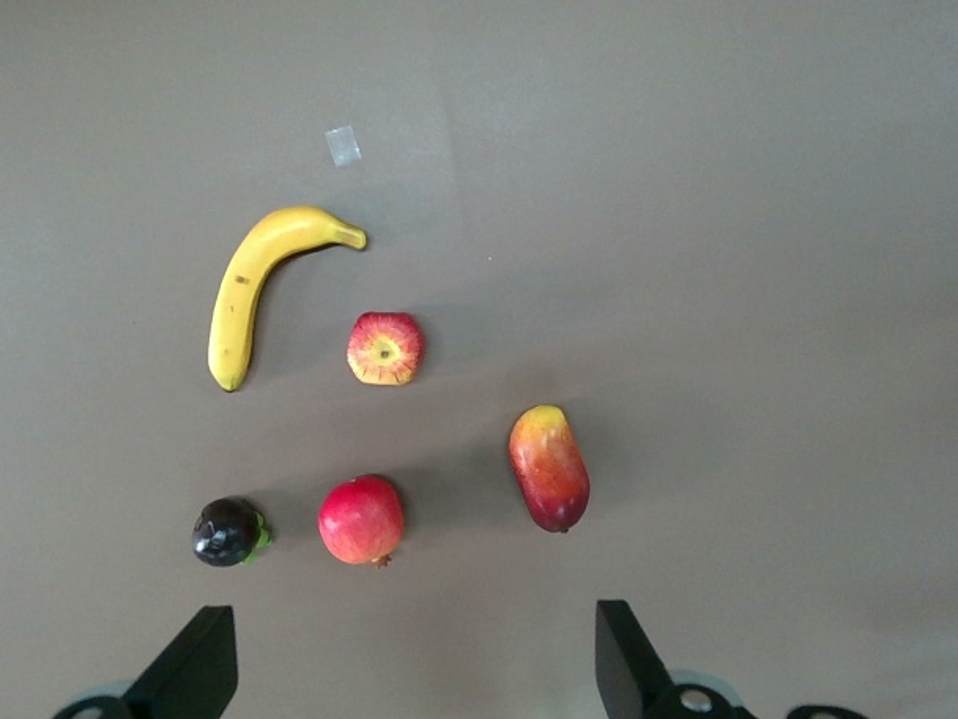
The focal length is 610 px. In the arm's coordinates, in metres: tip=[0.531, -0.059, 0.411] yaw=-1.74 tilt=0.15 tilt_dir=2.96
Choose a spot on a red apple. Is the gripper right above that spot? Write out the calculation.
Red apple: at (385, 342)
Going straight down, the gripper lands at: (447, 346)
Error right in the picture ≈ -0.051 m
Error up in the picture ≈ 0.015 m
Picture right, in the arm's axes = (cos(yaw), sin(yaw)) = (cos(-1.74), sin(-1.74)) = (-0.168, -0.986)
Picture up, in the arm's axes = (-sin(yaw), cos(yaw)) = (0.986, -0.168)
Move = error right × picture right + error up × picture up = -0.051 × (-0.168, -0.986) + 0.015 × (0.986, -0.168) = (0.023, 0.048) m
Target = tip + move = (0.531, -0.059) + (0.023, 0.048) = (0.554, -0.011) m
Distance to move = √(0.023² + 0.048²) = 0.053 m
Lined up (within 0.02 m)? 0.053 ≥ 0.02, so no
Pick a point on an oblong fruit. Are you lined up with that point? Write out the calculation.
Oblong fruit: at (550, 469)
Going straight down, the gripper lands at: (447, 346)
Error right in the picture ≈ 0.090 m
Error up in the picture ≈ -0.102 m
Picture right, in the arm's axes = (cos(yaw), sin(yaw)) = (cos(-1.74), sin(-1.74)) = (-0.168, -0.986)
Picture up, in the arm's axes = (-sin(yaw), cos(yaw)) = (0.986, -0.168)
Move = error right × picture right + error up × picture up = 0.090 × (-0.168, -0.986) + (-0.102) × (0.986, -0.168) = (-0.116, -0.072) m
Target = tip + move = (0.531, -0.059) + (-0.116, -0.072) = (0.415, -0.131) m
Distance to move = √((-0.116)² + (-0.072)²) = 0.137 m
Lined up (within 0.02 m)? 0.137 ≥ 0.02, so no
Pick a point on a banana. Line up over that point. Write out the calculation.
Banana: at (287, 232)
Going straight down, the gripper lands at: (447, 346)
Error right in the picture ≈ -0.132 m
Error up in the picture ≈ 0.106 m
Picture right, in the arm's axes = (cos(yaw), sin(yaw)) = (cos(-1.74), sin(-1.74)) = (-0.168, -0.986)
Picture up, in the arm's axes = (-sin(yaw), cos(yaw)) = (0.986, -0.168)
Move = error right × picture right + error up × picture up = -0.132 × (-0.168, -0.986) + 0.106 × (0.986, -0.168) = (0.127, 0.112) m
Target = tip + move = (0.531, -0.059) + (0.127, 0.112) = (0.658, 0.053) m
Distance to move = √(0.127² + 0.112²) = 0.169 m
Lined up before the move (within 0.02 m)? 0.169 ≥ 0.02, so no
